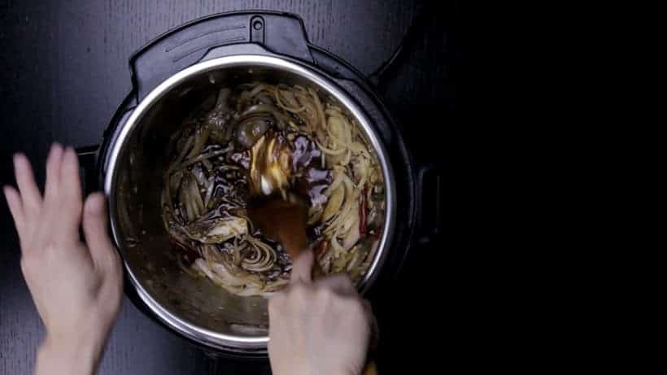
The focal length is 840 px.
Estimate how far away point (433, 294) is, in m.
0.775
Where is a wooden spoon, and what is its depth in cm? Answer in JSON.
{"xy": [283, 224], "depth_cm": 71.6}
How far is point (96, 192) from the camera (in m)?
0.671
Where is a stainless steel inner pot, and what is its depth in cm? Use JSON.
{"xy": [146, 189], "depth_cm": 71.7}
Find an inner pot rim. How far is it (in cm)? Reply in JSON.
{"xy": [224, 64], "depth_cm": 64.6}
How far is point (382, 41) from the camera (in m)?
0.754
